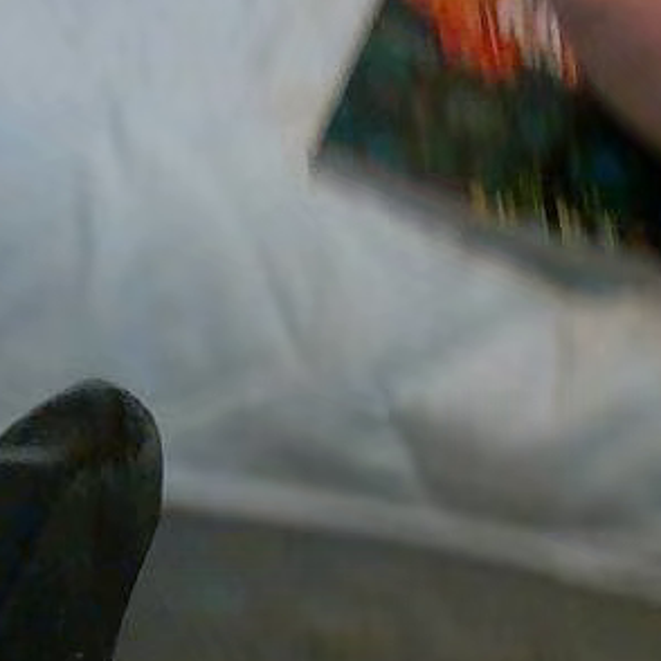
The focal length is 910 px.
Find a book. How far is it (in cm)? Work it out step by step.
Location: (466, 111)
Edges: (366, 33), (657, 154)
Size in pixels = √((657 - 366)² + (154 - 33)²) = 315 px
True size ≈ 12.8 cm
Depth = focal length · true size / size in pixels = 910 · 12.8 / 315 = 37.0 cm
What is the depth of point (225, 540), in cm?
38.0
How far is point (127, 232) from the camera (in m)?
0.319
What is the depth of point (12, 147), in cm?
31.7
